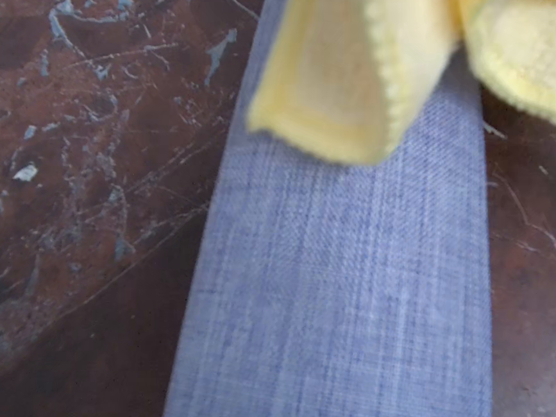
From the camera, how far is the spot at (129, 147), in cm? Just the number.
13.5
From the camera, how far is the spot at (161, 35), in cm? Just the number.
14.9
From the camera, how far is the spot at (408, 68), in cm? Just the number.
6.3
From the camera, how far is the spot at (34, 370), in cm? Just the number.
11.5
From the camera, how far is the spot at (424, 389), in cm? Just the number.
7.1
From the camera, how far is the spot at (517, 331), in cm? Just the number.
10.7
